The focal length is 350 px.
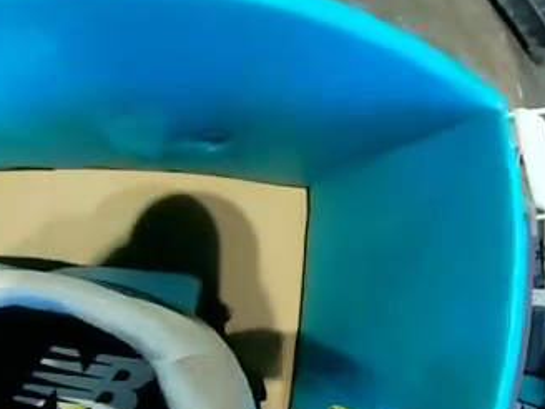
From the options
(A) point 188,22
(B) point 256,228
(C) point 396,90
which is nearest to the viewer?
(A) point 188,22

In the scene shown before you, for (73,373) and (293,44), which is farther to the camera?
(73,373)

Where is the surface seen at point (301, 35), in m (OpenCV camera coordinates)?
(0.008, -0.040, 0.076)

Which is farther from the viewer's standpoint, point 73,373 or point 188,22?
point 73,373

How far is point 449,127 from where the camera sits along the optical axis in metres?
0.110

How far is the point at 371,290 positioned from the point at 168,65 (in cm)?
11.5

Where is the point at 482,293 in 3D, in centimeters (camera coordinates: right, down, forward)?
(6.5, 2.2, 9.0)

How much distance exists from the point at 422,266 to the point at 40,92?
0.459 ft

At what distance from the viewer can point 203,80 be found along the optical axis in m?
0.096

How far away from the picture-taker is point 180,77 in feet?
0.307

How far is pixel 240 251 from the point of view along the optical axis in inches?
7.49

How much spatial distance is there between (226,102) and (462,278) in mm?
92

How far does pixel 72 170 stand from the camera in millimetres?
165

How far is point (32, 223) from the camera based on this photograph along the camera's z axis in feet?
0.499

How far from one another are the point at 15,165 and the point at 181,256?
0.105 meters

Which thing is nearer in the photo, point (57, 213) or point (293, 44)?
point (293, 44)

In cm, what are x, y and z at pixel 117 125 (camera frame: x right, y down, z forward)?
(-5.7, -3.2, 12.2)

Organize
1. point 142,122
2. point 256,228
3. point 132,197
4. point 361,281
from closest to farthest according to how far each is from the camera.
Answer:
point 142,122 → point 361,281 → point 132,197 → point 256,228

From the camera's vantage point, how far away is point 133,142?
0.139 meters

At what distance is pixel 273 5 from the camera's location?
66 mm

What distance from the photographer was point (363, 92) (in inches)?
3.89

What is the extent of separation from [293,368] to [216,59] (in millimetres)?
173

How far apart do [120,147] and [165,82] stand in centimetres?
6.0
